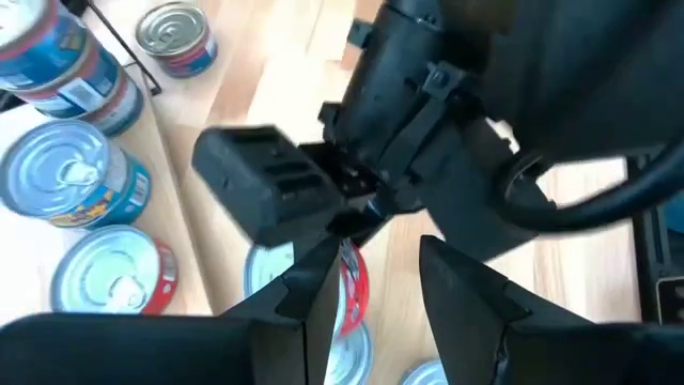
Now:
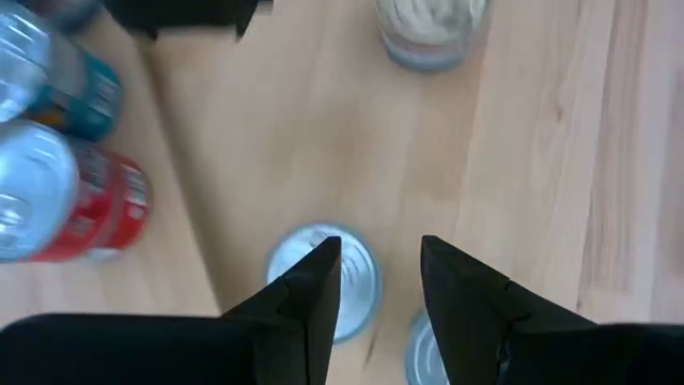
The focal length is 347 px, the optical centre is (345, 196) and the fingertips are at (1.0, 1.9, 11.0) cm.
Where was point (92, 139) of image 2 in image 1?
[128, 222]
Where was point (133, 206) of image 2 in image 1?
[166, 282]
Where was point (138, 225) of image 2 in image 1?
[167, 298]
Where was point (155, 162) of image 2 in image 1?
[181, 242]
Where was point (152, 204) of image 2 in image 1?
[177, 279]
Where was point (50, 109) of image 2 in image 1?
[98, 203]
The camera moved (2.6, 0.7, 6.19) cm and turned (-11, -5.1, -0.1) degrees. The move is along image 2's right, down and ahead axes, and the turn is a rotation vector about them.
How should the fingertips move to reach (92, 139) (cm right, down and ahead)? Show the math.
In image 1: (128, 222)
Lens distortion: small
With the camera's turn undone = (128, 222) rotated by (11, 5.1, 0.1) degrees = (168, 155)
Parallax in x = 168 - 92 = 76 px
Pixels from centre = 168 - 345 = -177 px
Depth = (focal length · move right - pixels from centre · move ahead) / parallax = (347 · 2.6 - (-177) · 6.19) / 76 = (902.2 - (-1095.63)) / 76 = 1997.83 / 76 = 26.3 cm
Right of the camera ≈ -19.4 cm
Down from the camera ≈ -4.3 cm
Offset = (right, down, depth) - fingertips = (-19.4, -4.3, 26.3) - (1.0, 1.9, 11.0) = (-20.4, -6.2, 15.3) cm
Between the fingers? no
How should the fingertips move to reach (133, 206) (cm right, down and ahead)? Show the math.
In image 1: (166, 282)
Lens distortion: small
With the camera's turn undone = (166, 282) rotated by (11, 5.1, 0.1) degrees = (208, 211)
Parallax in x = 208 - 133 = 75 px
Pixels from centre = 208 - 345 = -137 px
Depth = (focal length · move right - pixels from centre · move ahead) / parallax = (347 · 2.6 - (-137) · 6.19) / 75 = (902.2 - (-848.03)) / 75 = 1750.23 / 75 = 23.3 cm
Right of the camera ≈ -14.4 cm
Down from the camera ≈ 0.7 cm
Offset = (right, down, depth) - fingertips = (-14.4, 0.7, 23.3) - (1.0, 1.9, 11.0) = (-15.4, -1.2, 12.3) cm
Between the fingers? no
